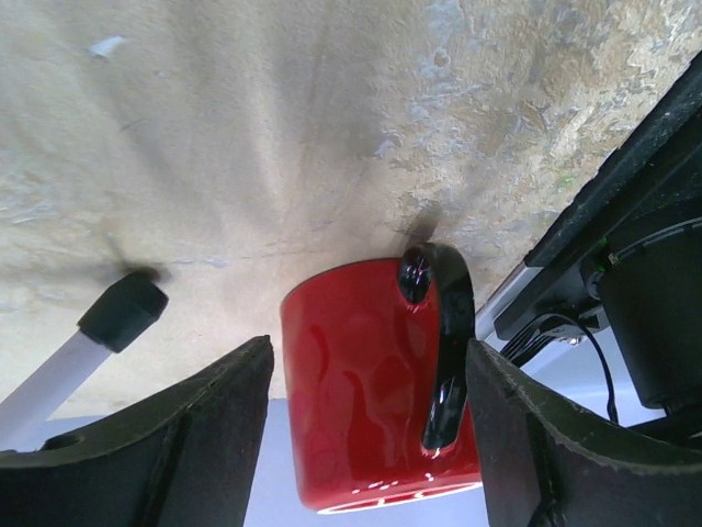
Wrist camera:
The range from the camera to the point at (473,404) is 0.128 m.
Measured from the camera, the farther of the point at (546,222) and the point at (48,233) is the point at (546,222).
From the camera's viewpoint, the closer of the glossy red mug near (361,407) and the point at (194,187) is the point at (194,187).
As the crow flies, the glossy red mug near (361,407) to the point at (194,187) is 0.090 m.
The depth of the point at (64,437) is 0.079 m.
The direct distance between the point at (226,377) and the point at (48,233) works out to 0.087 m.
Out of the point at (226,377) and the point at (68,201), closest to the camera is the point at (226,377).
